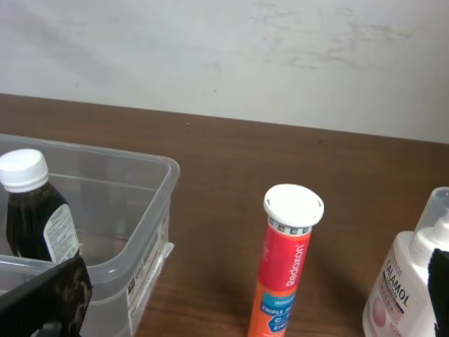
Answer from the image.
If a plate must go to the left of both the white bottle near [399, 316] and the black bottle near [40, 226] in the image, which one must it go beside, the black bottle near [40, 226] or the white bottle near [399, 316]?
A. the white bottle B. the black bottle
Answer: B.
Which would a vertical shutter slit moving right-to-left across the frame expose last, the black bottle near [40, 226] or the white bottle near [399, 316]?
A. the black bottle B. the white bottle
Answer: A.
